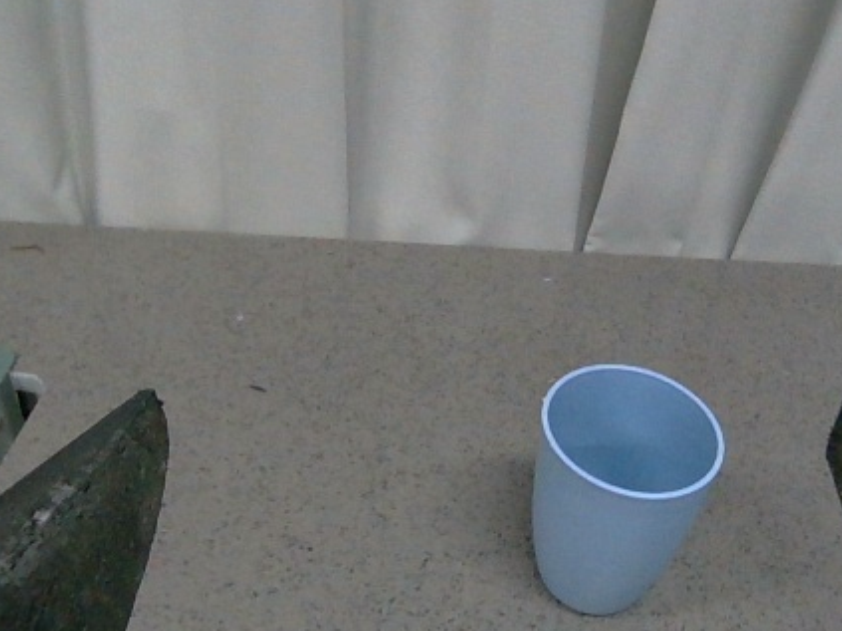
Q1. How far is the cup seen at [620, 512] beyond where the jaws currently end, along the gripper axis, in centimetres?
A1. The cup seen at [620, 512] is 15.2 cm ahead.

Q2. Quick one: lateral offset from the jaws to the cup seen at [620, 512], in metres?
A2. Maybe 0.073 m to the right.

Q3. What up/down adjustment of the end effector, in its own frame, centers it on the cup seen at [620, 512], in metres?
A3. Move 0.174 m down.

